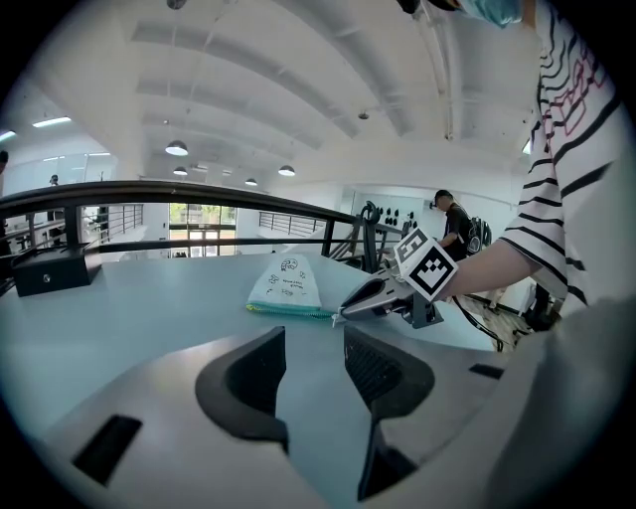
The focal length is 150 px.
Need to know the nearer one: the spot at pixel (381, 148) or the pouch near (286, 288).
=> The pouch near (286, 288)
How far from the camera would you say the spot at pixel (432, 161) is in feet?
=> 9.1 ft
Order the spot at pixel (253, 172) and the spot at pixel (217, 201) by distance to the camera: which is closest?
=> The spot at pixel (217, 201)
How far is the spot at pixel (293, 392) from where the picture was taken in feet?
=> 0.4 ft
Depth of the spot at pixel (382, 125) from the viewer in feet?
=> 10.0 ft
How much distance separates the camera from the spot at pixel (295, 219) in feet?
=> 20.1 ft
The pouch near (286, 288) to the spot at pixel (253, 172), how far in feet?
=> 23.9 ft
